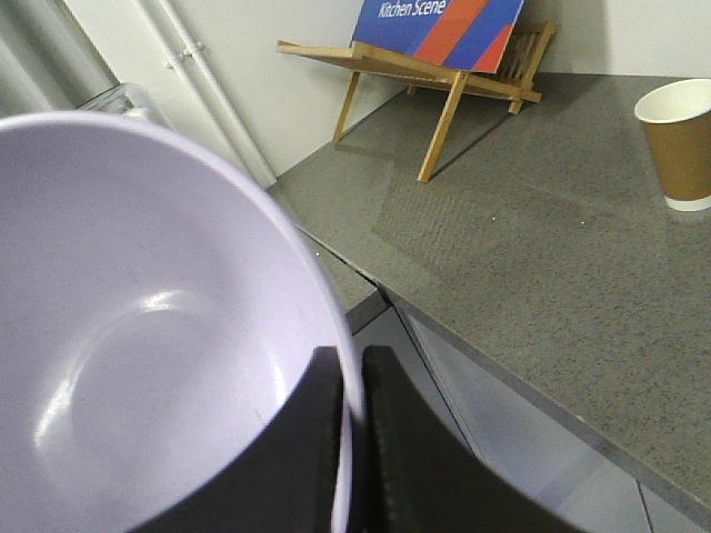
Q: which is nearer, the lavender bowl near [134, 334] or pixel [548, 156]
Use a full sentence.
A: Checking the lavender bowl near [134, 334] against pixel [548, 156], the one with less depth is the lavender bowl near [134, 334].
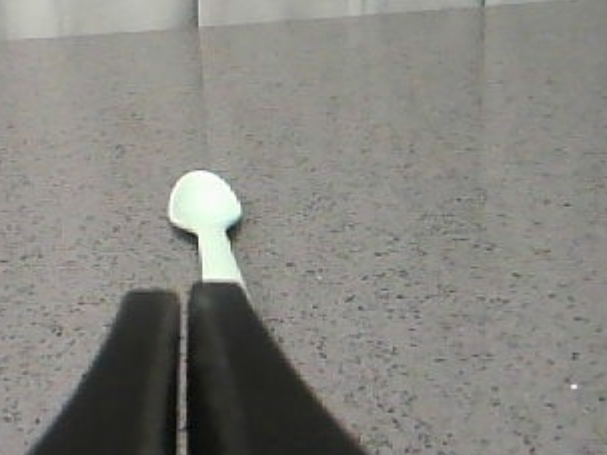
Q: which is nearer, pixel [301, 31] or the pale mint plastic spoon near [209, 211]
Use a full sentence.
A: Checking pixel [301, 31] against the pale mint plastic spoon near [209, 211], the one with less depth is the pale mint plastic spoon near [209, 211].
